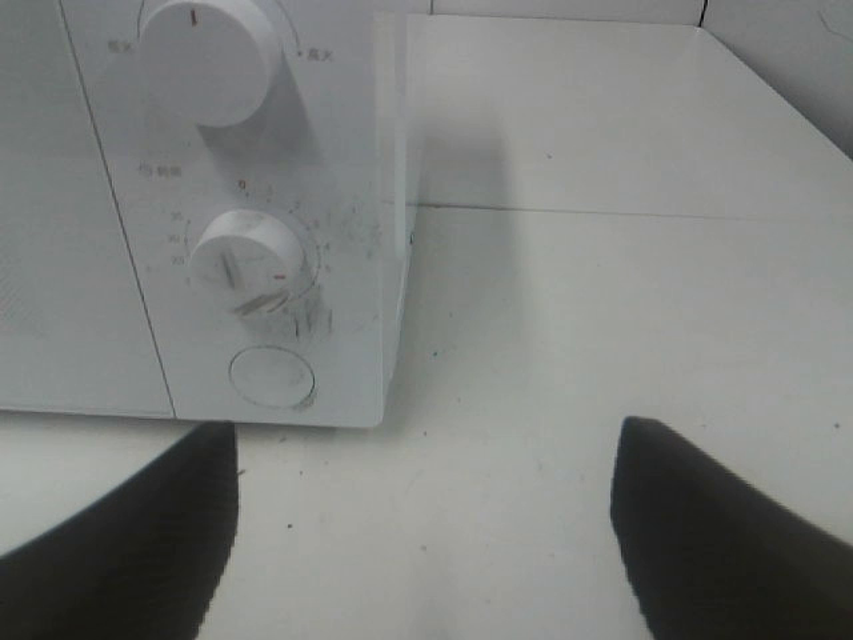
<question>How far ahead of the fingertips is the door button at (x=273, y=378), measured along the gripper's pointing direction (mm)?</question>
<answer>150 millimeters in the pointing direction.</answer>
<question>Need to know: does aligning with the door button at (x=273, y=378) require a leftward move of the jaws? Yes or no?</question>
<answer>yes</answer>
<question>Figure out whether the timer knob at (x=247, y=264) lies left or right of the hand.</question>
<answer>Left, judging by the image.</answer>
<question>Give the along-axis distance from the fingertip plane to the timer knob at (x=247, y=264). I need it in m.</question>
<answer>Around 0.119 meters to go.</answer>
